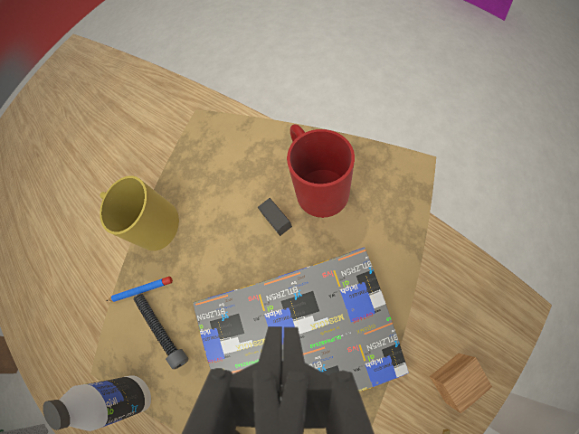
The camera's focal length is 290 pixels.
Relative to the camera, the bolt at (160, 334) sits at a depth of 301 millimetres.
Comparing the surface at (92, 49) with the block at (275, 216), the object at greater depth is the surface at (92, 49).
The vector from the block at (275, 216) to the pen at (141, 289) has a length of 200 millimetres.
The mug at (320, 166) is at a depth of 352 millimetres.
